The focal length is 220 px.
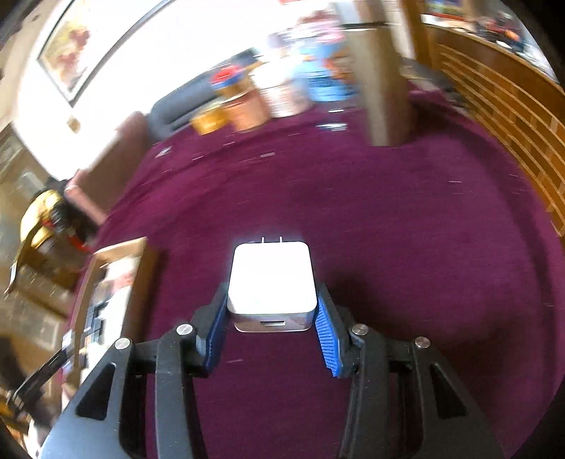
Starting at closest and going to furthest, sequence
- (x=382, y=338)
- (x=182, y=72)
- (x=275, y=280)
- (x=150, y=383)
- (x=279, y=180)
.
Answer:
(x=382, y=338) → (x=275, y=280) → (x=150, y=383) → (x=279, y=180) → (x=182, y=72)

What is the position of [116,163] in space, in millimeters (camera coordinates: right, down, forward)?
(-1135, -499, 1243)

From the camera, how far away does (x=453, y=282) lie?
0.13 metres

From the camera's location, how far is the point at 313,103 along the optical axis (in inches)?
13.61

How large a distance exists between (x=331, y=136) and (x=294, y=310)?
27.2 cm

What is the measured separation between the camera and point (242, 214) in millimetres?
273

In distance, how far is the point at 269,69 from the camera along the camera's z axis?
317 millimetres

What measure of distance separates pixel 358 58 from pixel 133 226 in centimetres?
48.3

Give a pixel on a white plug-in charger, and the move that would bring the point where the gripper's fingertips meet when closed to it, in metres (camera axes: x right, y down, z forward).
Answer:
(271,280), offset (-0.001, -0.011, -0.018)

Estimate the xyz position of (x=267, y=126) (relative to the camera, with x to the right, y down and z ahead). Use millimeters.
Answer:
(-7, -202, 384)

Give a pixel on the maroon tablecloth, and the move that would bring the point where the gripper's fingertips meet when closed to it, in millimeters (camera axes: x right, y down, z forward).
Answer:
[405,226], offset (124, -42, 45)

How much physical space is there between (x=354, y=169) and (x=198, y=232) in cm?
21.9

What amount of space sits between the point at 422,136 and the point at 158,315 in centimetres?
41.6

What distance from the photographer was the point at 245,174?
32.0cm

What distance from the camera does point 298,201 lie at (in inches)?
9.72

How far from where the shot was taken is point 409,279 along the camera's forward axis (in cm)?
14.9

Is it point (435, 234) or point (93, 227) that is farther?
point (93, 227)

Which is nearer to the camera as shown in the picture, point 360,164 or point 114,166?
point 360,164

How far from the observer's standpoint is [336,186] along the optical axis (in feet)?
0.77
